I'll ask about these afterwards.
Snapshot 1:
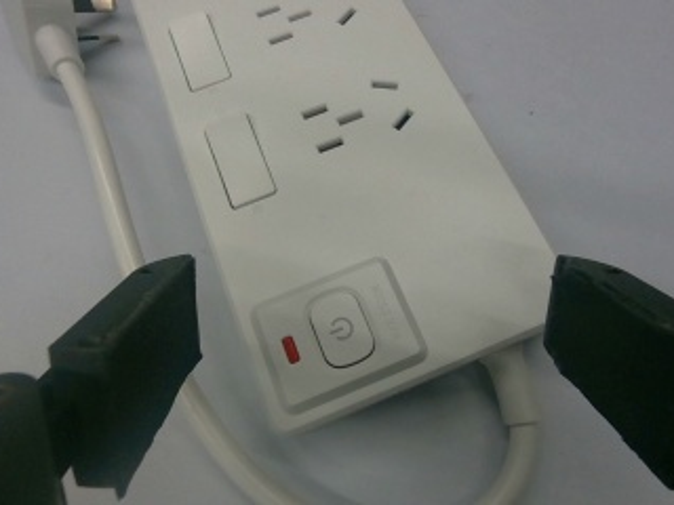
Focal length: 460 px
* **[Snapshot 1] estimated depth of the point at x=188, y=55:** 0.15 metres
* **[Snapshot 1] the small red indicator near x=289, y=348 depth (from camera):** 0.11 metres
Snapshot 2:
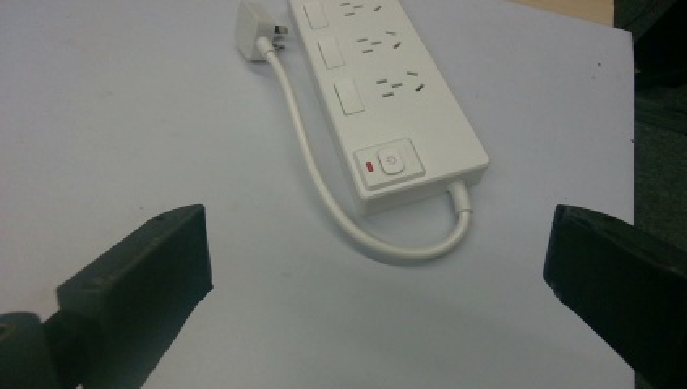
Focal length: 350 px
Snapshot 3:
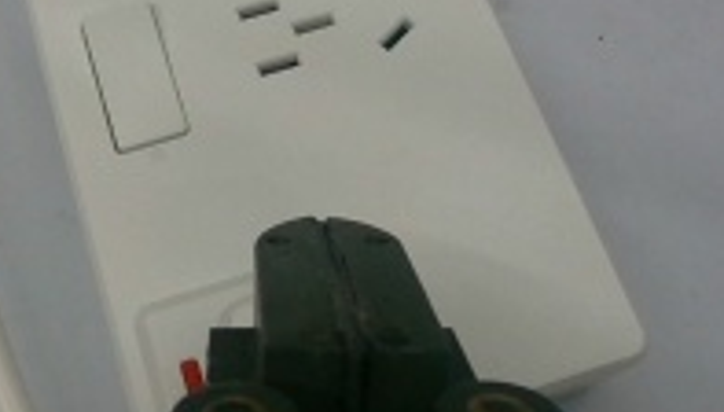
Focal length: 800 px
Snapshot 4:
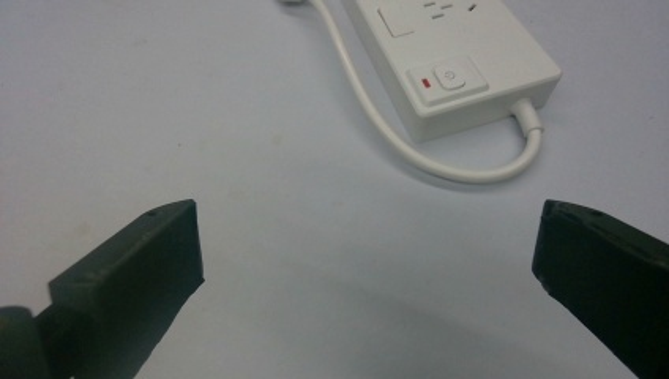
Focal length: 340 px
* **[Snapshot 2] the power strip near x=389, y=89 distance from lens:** 0.24 metres
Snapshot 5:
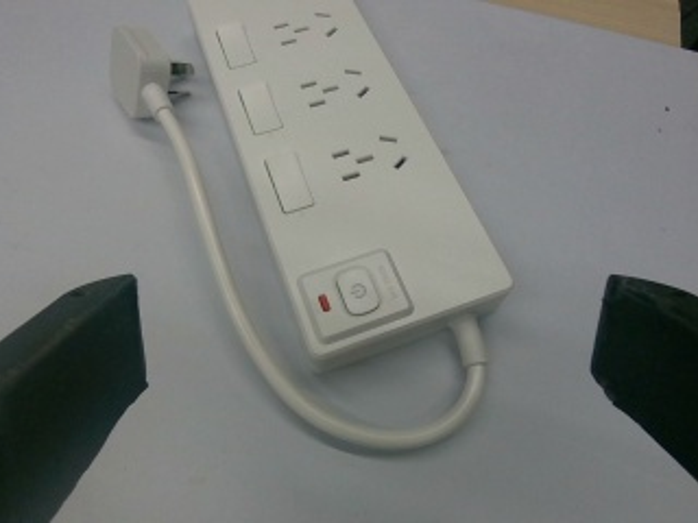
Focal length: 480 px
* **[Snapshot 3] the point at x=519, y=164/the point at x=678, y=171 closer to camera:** the point at x=519, y=164
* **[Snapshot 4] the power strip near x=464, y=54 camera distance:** 0.20 metres
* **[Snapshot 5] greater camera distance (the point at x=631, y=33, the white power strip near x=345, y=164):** the point at x=631, y=33
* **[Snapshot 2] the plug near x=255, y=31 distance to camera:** 0.26 metres
